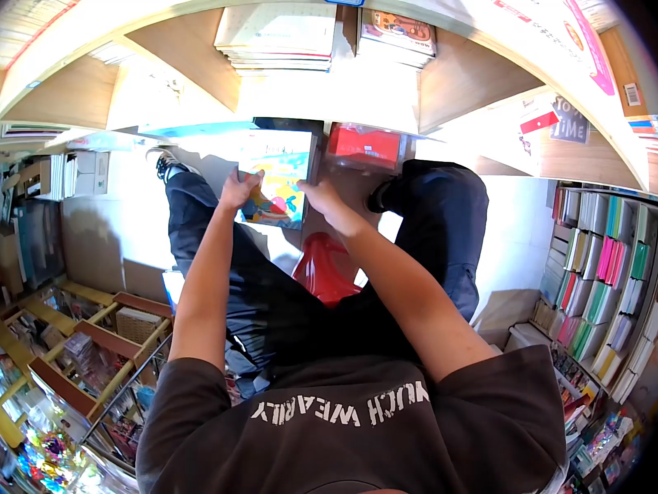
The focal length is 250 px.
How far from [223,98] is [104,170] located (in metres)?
1.02

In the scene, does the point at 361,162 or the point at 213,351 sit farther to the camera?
the point at 361,162

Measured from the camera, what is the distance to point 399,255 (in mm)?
373

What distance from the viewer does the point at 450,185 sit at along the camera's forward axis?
442 mm

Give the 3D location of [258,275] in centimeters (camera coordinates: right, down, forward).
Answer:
(-15.6, 6.3, 54.1)

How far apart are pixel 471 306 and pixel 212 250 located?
50.0cm

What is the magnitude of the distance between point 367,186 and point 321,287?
49.7 centimetres

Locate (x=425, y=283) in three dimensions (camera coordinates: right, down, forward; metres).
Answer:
(0.137, 0.051, 0.337)

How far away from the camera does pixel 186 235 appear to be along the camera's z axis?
57.3 cm

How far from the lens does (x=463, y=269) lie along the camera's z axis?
0.41 m

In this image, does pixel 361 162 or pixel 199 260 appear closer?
pixel 199 260

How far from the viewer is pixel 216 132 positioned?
2.297ft

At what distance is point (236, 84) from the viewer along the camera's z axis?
41.4 centimetres

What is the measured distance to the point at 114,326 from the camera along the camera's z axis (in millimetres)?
919

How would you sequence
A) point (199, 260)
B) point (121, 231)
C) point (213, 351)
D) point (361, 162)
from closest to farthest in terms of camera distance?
point (213, 351), point (199, 260), point (361, 162), point (121, 231)

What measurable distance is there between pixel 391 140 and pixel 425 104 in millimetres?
256

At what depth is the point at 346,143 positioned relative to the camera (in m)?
0.69

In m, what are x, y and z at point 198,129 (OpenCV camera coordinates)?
(-0.404, -0.377, 0.663)

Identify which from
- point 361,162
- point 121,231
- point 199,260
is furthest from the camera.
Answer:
point 121,231

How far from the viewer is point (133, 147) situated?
703 millimetres

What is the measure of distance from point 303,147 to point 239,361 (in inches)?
19.02

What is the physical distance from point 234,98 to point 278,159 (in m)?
0.18
